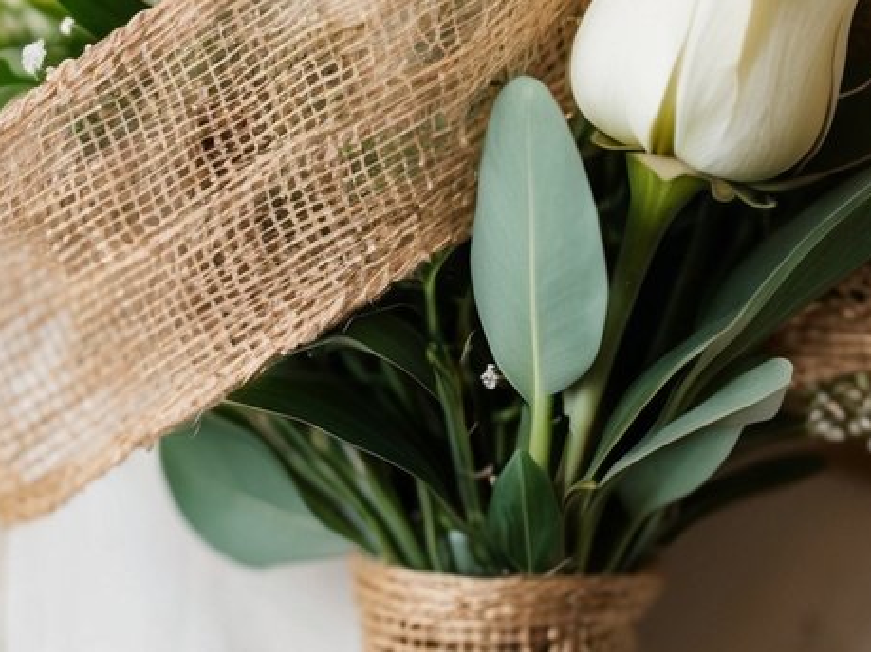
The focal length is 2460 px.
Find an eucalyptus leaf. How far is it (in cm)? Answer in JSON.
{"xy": [537, 247], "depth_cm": 45.5}
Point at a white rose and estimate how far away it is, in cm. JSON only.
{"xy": [723, 19], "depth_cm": 44.1}
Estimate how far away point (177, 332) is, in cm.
48.5
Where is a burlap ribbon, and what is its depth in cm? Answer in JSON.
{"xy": [389, 126], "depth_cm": 47.0}
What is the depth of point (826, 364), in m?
0.508
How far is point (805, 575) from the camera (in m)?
0.591
